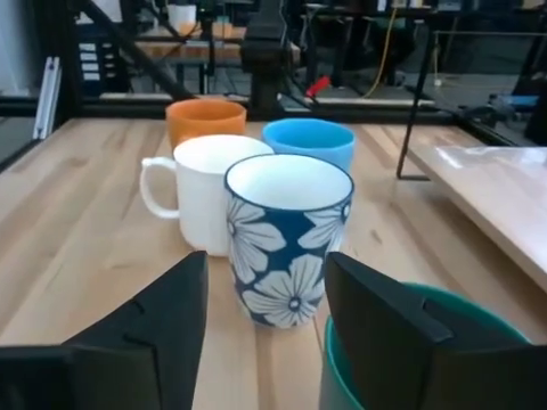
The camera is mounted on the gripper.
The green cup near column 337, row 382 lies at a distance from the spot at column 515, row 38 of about 190.6 inches.
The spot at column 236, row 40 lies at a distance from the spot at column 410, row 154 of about 53.7 inches.
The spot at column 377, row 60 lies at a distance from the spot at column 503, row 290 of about 162.0 inches.
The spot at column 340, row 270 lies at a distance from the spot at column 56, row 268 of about 11.5 inches.
